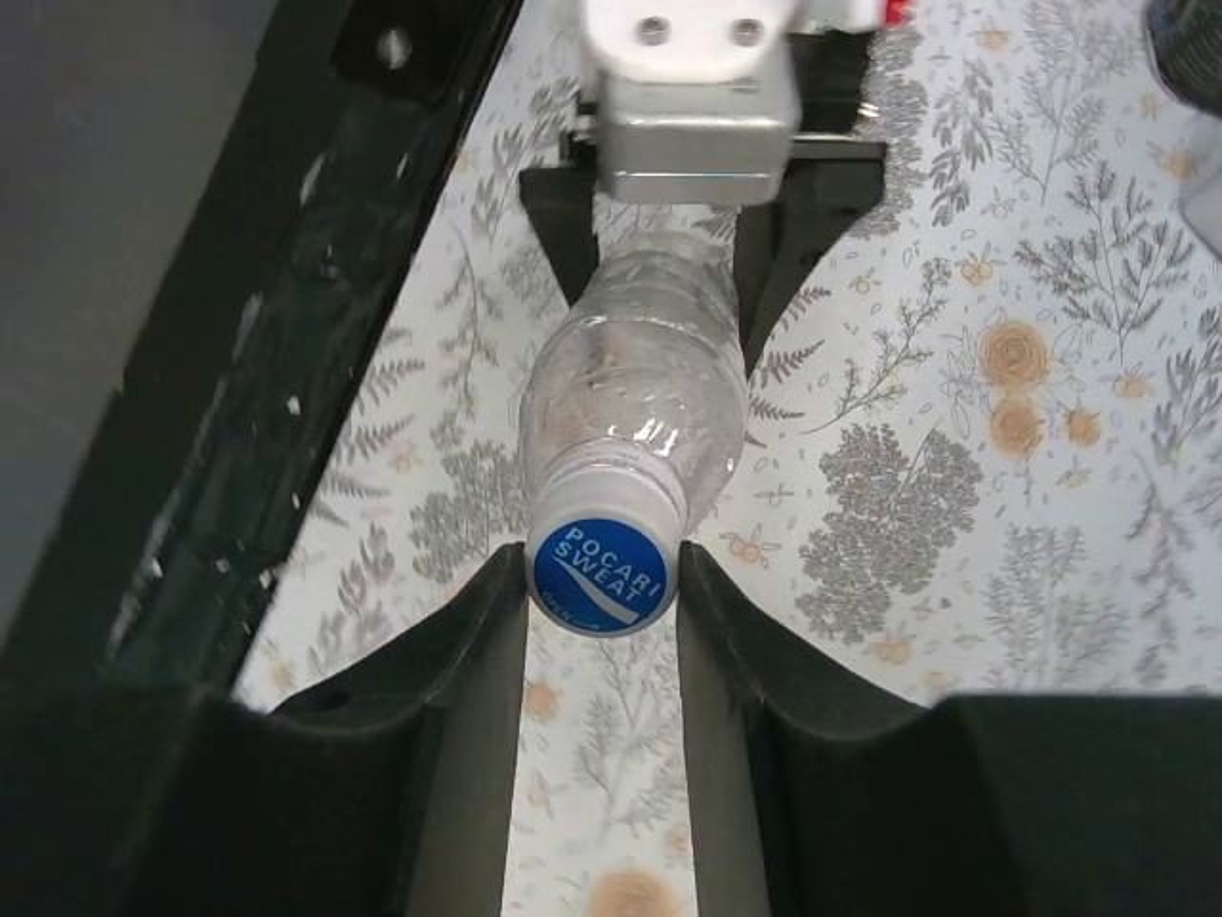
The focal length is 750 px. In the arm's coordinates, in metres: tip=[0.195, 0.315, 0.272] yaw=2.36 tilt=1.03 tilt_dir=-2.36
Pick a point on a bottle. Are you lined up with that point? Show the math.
Bottle: at (634, 402)
Where the gripper would land if it went straight down: (604, 563)
Error right in the picture ≈ 0.006 m
Error up in the picture ≈ 0.035 m
Picture right, in the arm's axes = (cos(yaw), sin(yaw)) = (cos(2.36), sin(2.36)) = (-0.710, 0.704)
Picture up, in the arm's axes = (-sin(yaw), cos(yaw)) = (-0.704, -0.710)
Move = error right × picture right + error up × picture up = 0.006 × (-0.710, 0.704) + 0.035 × (-0.704, -0.710) = (-0.029, -0.021) m
Goal = tip + move = (0.195, 0.315) + (-0.029, -0.021) = (0.166, 0.294) m
Distance to move = √((-0.029)² + (-0.021)²) = 0.036 m
Lined up (within 0.02 m)? 0.036 ≥ 0.02, so no
